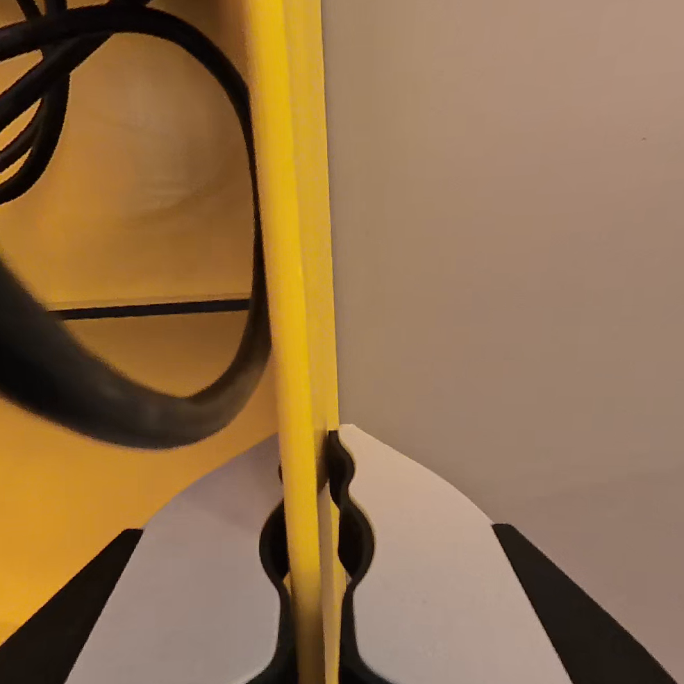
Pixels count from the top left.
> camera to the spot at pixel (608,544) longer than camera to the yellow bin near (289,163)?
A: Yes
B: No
A
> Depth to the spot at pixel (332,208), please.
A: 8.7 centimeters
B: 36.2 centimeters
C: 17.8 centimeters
C
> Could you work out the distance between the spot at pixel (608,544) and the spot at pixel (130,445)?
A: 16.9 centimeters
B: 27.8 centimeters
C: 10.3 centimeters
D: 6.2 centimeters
A
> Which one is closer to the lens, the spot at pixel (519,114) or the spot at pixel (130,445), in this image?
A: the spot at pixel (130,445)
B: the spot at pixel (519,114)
A
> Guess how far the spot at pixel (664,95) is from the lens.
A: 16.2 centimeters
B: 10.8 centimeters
A
